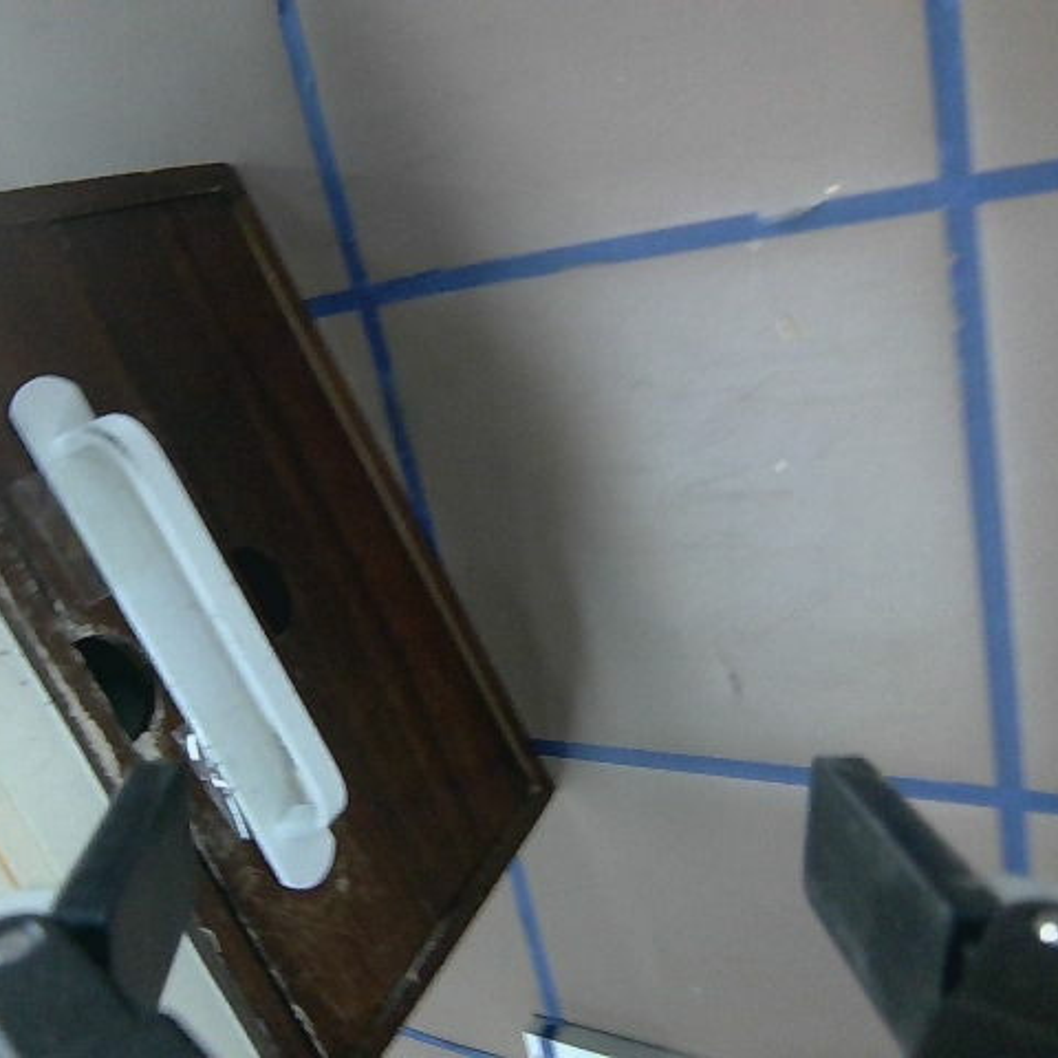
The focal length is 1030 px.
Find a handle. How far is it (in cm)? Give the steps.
Position in the image: (120, 490)
Opposite edges: (53, 378), (331, 856)
Span in the image = √((331 - 53)² + (856 - 378)²) = 553 px
Real span ≈ 20.2 cm
Depth = focal length · real span / span in the image = 1030 · 20.2 / 553 = 37.6 cm
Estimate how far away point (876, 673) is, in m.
0.415
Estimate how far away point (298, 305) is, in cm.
47.2
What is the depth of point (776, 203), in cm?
36.2
